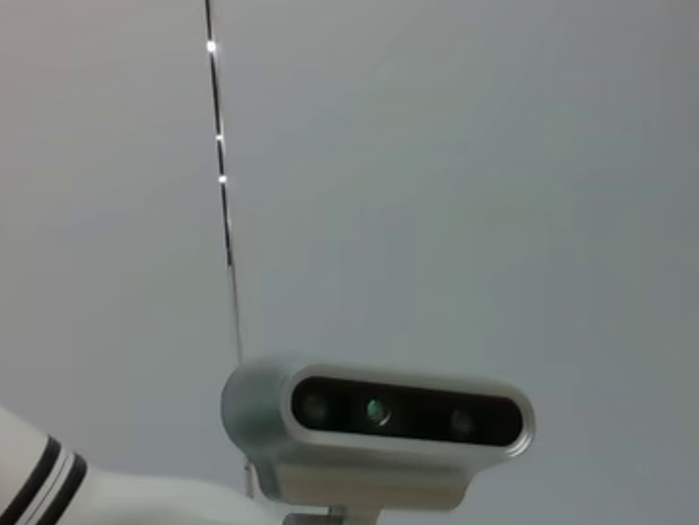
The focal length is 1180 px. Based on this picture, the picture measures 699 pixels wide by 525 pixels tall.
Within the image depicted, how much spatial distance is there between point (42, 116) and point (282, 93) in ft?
0.546

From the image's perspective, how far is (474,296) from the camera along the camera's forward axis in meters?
0.876

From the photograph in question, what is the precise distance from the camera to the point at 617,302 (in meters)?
0.893

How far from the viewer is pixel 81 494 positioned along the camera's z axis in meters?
0.462

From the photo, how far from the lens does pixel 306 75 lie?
886mm

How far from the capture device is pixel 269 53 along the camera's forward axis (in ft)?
2.899

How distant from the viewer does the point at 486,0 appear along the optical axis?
918mm

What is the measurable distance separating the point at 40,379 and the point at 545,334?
359 mm

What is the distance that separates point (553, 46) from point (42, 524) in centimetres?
60.4

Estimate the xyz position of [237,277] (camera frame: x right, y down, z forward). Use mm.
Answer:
(-79, 11, 853)

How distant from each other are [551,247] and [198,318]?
0.267 m

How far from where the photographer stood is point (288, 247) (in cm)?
86.1

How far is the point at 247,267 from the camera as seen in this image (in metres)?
0.855

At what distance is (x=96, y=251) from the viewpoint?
0.839m

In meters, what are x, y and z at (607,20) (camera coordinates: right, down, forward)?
(0.204, -0.191, 0.932)

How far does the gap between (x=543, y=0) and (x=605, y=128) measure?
4.36 inches

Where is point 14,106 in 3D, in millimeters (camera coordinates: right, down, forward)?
(-227, -106, 846)

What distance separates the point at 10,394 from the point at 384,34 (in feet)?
1.217
